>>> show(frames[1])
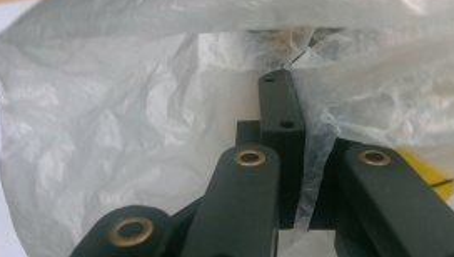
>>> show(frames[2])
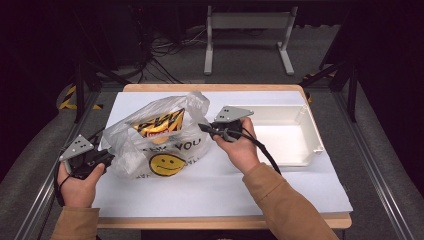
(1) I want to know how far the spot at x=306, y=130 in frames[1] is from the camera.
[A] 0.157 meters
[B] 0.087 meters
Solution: B
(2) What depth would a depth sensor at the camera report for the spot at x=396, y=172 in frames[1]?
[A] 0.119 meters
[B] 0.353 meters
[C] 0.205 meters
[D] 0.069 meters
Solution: D
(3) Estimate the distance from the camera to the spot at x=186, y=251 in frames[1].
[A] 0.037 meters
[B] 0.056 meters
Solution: B
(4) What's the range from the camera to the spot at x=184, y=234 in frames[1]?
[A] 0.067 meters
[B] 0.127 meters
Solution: A
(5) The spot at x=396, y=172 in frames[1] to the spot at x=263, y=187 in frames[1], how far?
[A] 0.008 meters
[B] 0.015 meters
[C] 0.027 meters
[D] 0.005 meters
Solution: C
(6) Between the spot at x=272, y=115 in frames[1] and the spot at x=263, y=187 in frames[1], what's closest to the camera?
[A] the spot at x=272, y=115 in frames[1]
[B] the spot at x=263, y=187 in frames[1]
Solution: B
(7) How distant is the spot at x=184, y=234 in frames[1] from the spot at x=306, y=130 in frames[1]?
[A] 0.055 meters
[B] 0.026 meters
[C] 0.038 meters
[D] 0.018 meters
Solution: C
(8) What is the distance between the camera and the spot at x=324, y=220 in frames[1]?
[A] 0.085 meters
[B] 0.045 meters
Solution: A
